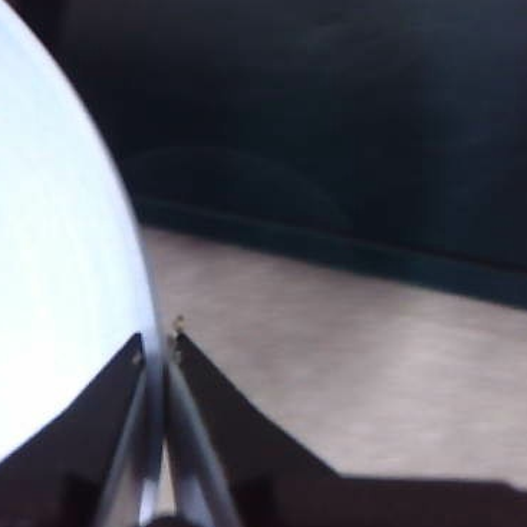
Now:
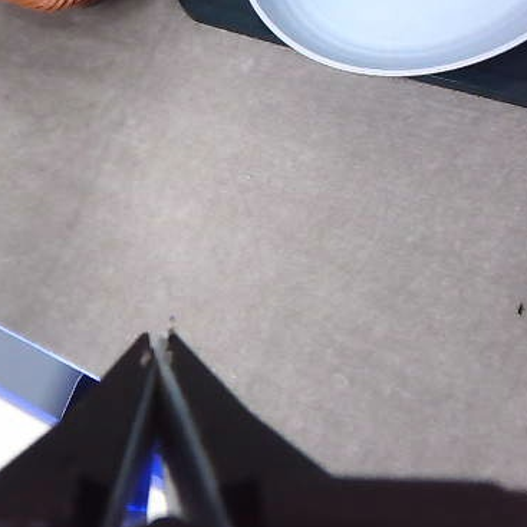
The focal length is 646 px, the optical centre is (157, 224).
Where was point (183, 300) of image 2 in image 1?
out of view
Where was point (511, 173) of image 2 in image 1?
out of view
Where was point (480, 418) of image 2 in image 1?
out of view
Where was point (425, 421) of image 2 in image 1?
out of view
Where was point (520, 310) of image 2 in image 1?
out of view
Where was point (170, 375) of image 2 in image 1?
on the gripper
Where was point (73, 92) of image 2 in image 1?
out of view
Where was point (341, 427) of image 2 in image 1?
out of view
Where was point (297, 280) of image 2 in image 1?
out of view
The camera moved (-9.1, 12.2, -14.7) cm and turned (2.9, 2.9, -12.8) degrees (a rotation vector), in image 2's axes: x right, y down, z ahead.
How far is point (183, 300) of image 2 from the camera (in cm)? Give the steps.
Same point in image 1: out of view, so can't triangulate
Depth by eye ~ 38.6 cm
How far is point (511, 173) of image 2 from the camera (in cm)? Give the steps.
Same point in image 1: out of view, so can't triangulate
Depth by eye ~ 33.4 cm
